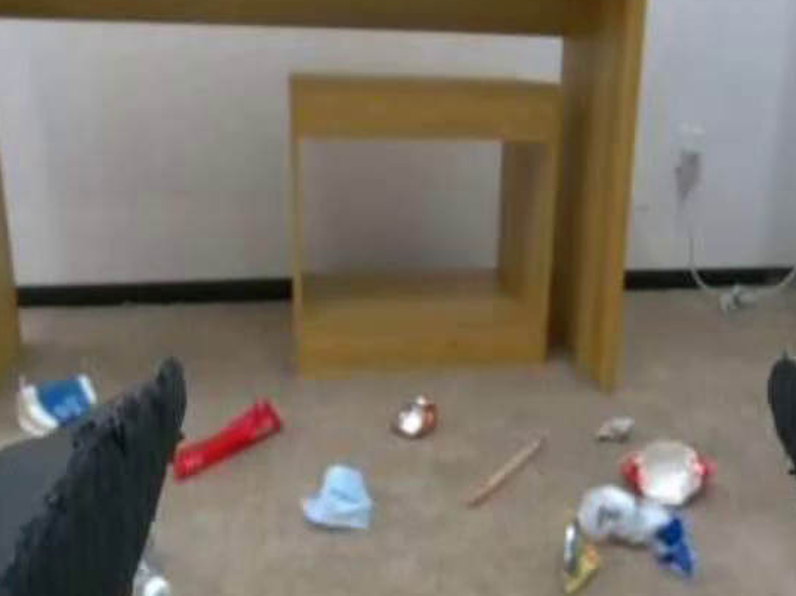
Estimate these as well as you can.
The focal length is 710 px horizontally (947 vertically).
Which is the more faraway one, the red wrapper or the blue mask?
red wrapper
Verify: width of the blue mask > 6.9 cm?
yes
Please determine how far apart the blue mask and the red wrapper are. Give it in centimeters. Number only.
28.6
